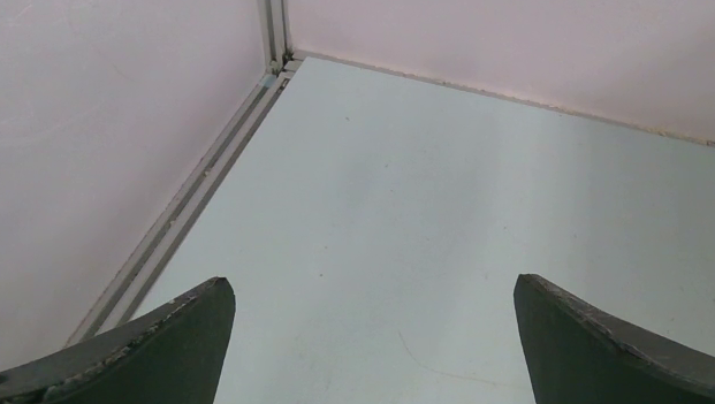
In the comparison between the spot at x=6, y=188 and the spot at x=67, y=374, the closer to the camera is the spot at x=67, y=374.
The distance from the spot at x=476, y=61 to the spot at x=326, y=333 is 42.2 cm.
Of the spot at x=223, y=155 and the spot at x=326, y=333, the more remote from the camera is the spot at x=223, y=155.
